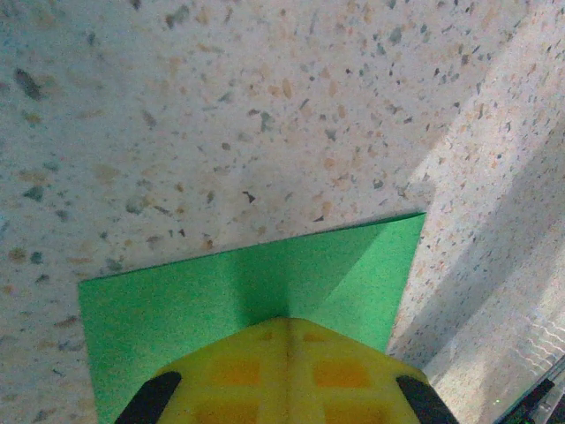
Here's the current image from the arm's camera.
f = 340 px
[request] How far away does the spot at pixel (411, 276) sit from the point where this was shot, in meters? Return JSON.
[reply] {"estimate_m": 0.123}
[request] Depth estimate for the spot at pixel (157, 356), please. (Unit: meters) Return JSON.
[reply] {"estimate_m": 0.073}
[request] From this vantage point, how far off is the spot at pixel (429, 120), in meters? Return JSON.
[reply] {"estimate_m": 0.093}
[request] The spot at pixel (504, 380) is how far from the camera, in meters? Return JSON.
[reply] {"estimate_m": 0.290}
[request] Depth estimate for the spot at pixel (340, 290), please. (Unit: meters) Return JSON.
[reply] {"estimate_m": 0.099}
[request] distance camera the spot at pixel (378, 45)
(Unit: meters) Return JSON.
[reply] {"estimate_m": 0.073}
